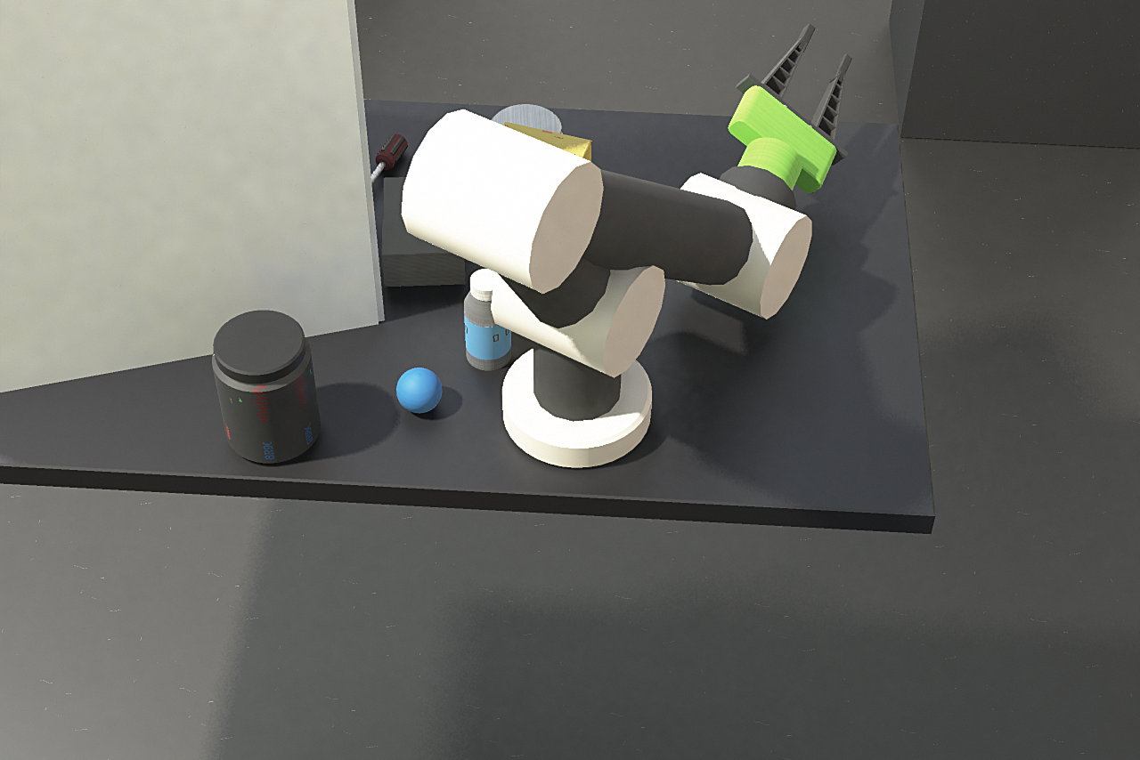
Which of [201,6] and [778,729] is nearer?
[201,6]

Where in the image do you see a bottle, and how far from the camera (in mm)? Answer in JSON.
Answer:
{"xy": [481, 327], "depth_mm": 1706}

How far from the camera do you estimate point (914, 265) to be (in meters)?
3.108

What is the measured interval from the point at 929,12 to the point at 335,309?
1.711m

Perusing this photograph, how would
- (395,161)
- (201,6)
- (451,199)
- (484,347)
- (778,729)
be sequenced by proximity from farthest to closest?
(778,729) → (395,161) → (484,347) → (201,6) → (451,199)

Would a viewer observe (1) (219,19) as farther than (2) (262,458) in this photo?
No

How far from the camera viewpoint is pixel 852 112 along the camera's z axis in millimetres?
3391

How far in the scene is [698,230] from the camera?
1.593m

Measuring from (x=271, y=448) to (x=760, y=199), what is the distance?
1.694 feet

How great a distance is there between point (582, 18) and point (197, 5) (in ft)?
7.133

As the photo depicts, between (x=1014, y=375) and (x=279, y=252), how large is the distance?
1.593 m

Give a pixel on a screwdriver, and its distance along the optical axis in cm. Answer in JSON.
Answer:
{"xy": [389, 154], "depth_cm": 193.7}

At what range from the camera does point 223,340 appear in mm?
1604

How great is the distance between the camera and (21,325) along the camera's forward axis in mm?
1672

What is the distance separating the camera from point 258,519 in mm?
2719

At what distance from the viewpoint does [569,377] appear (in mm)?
1617

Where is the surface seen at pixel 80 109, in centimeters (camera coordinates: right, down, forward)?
(-41.0, -22.7, 151.9)

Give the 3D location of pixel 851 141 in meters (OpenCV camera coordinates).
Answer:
(0.309, -0.262, 1.989)

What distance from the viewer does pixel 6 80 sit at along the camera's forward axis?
148.1 cm
